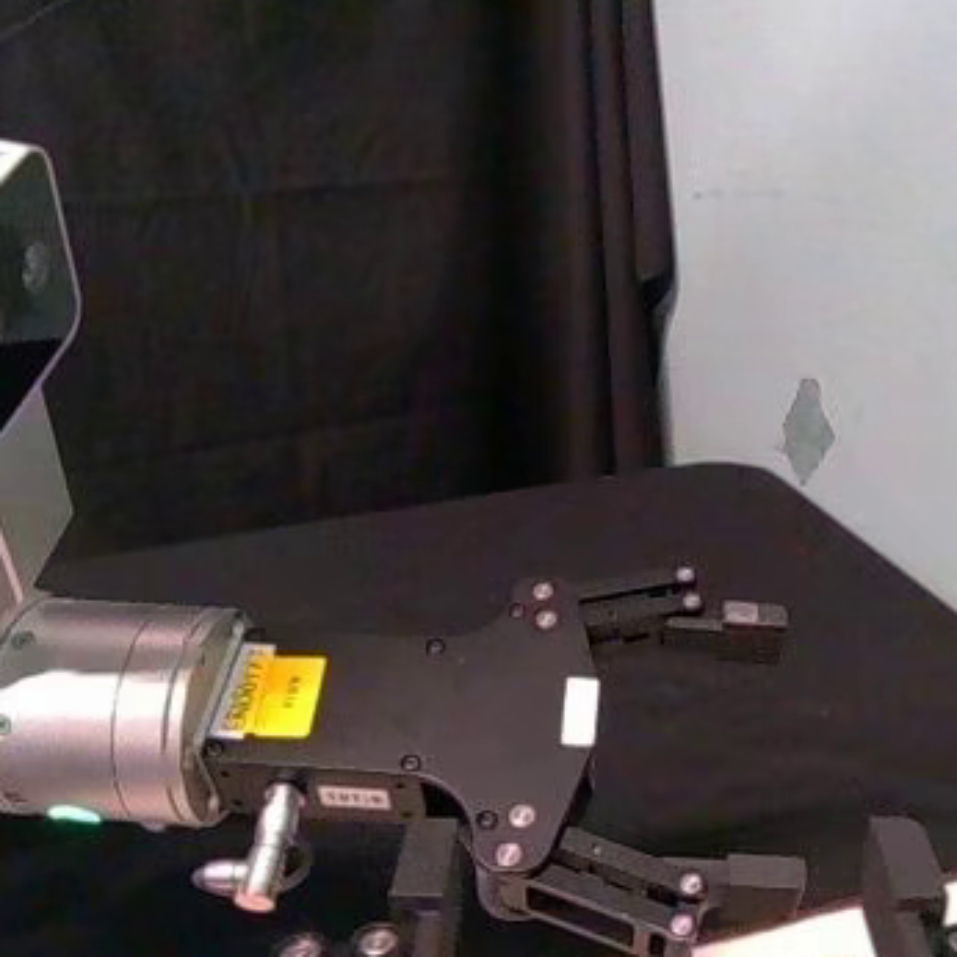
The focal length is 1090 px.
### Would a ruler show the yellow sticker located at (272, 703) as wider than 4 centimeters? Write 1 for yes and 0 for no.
0

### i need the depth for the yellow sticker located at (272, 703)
The distance from the camera to the yellow sticker located at (272, 703) is 0.269 meters.

